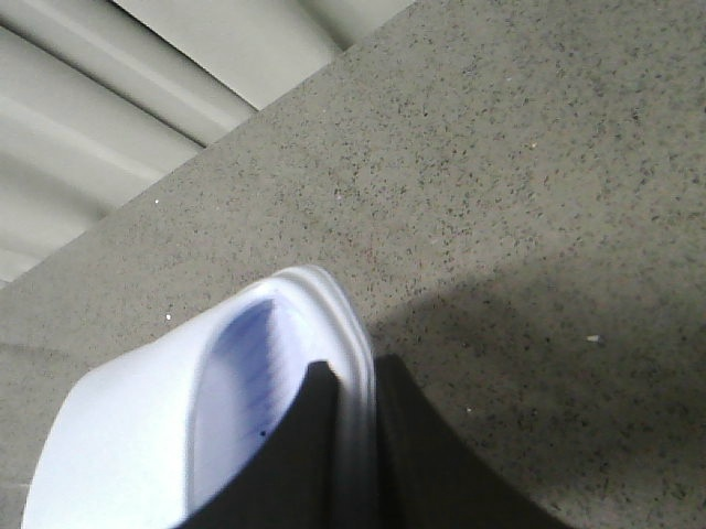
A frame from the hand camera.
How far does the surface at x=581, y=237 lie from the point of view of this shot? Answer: 10.3 inches.
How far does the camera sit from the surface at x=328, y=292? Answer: 5.3 inches.
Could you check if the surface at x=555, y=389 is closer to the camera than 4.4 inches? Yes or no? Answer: No.
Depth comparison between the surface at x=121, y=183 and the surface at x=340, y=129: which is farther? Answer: The surface at x=121, y=183.
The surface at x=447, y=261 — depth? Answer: 12.0 inches.
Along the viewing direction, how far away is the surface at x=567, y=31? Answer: 12.5 inches.
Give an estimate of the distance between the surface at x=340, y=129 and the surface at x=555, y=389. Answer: 9.9 inches.
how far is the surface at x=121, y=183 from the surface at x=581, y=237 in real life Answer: 19.2 inches.
